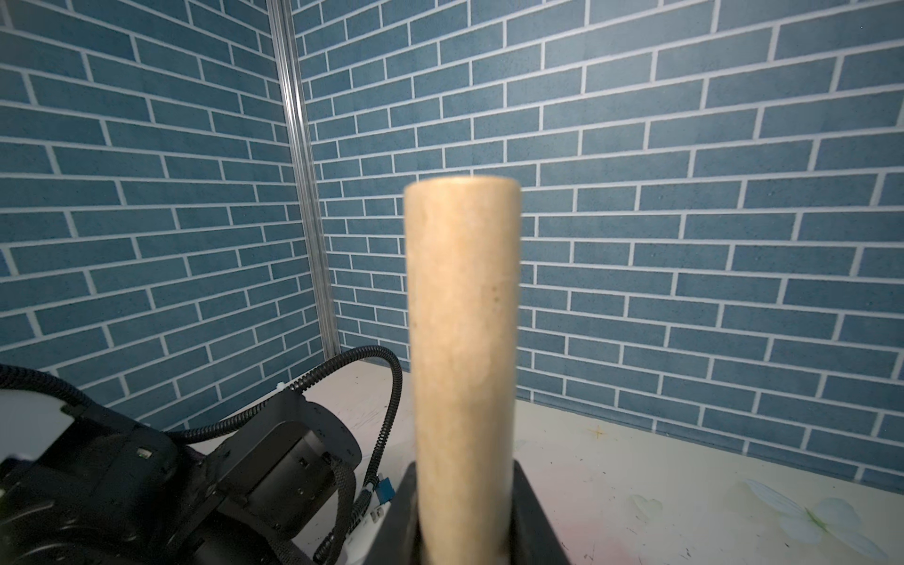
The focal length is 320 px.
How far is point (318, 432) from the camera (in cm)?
20.7
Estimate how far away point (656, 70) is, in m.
0.447
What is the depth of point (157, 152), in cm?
54.8
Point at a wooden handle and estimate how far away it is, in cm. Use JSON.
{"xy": [463, 213], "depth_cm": 5.4}
